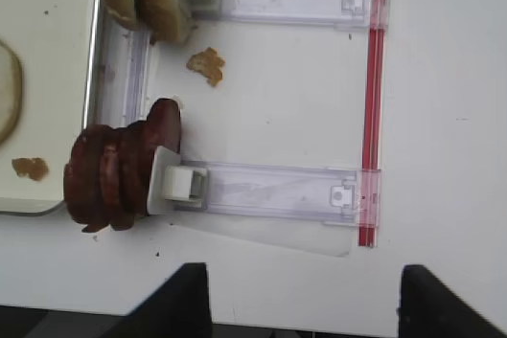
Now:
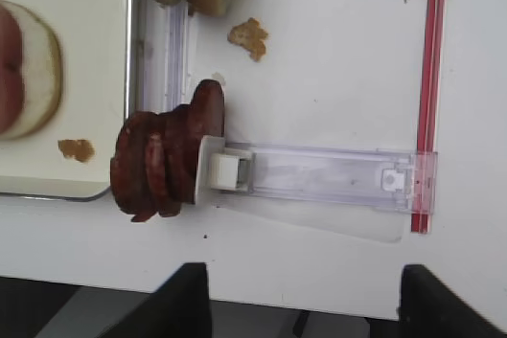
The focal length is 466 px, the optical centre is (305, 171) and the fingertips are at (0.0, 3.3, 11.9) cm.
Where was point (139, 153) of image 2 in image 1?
[94, 161]
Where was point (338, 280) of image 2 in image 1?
[290, 295]
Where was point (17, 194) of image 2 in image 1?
out of view
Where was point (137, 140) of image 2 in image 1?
[93, 149]
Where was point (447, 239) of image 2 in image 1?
[393, 253]
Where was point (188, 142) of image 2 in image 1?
[143, 152]
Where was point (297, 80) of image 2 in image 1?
[251, 105]
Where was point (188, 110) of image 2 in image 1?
[144, 125]
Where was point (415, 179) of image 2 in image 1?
[361, 195]
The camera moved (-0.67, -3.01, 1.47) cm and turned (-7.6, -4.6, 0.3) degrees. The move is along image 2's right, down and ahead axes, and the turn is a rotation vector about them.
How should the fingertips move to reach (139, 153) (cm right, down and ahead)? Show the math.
Same point in image 1: (94, 161)
Lens distortion: small
With the camera's turn undone = (94, 161) rotated by (7.6, 4.6, -0.3) degrees = (135, 101)
Disparity in y = 101 − 153 = -52 px
Pixels from centre = 101 − 171 = -70 px
Depth = (focal length × move down − pixels from centre × move ahead) ÷ disparity = (466 × (-3.01) − (-70) × 1.47) ÷ (-52) = (-1402.66 − (-102.9)) ÷ (-52) = -1299.76 ÷ (-52) = 25.0 cm
Right of the camera = (x − centre x) × depth ÷ focal length = (139 − 305) × 25.0 ÷ 466 = -8.9 cm
Down from the camera = (y − centre y) × depth ÷ focal length = (153 − 171) × 25.0 ÷ 466 = -1.0 cm
Offset = (right, down, depth) − fingertips = (-8.9, -1.0, 25.0) − (0.0, 3.3, 11.9) = (-8.9, -4.3, 13.1) cm
Between the fingers? no
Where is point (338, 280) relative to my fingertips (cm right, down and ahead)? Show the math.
Same point in image 1: (290, 295)
Lens distortion: small
With the camera's turn undone = (290, 295) rotated by (7.6, 4.6, -0.3) degrees = (328, 231)
Disparity in y = 231 − 280 = -49 px
Pixels from centre = 231 − 171 = 60 px
Depth = (focal length × move down − pixels from centre × move ahead) ÷ disparity = (466 × (-3.01) − 60 × 1.47) ÷ (-49) = (-1402.66 − 88.2) ÷ (-49) = -1490.86 ÷ (-49) = 30.4 cm
Right of the camera = (x − centre x) × depth ÷ focal length = (338 − 305) × 30.4 ÷ 466 = 2.2 cm
Down from the camera = (y − centre y) × depth ÷ focal length = (280 − 171) × 30.4 ÷ 466 = 7.1 cm
Offset = (right, down, depth) − fingertips = (2.2, 7.1, 30.4) − (0.0, 3.3, 11.9) = (2.2, 3.8, 18.5) cm
Between the fingers? no
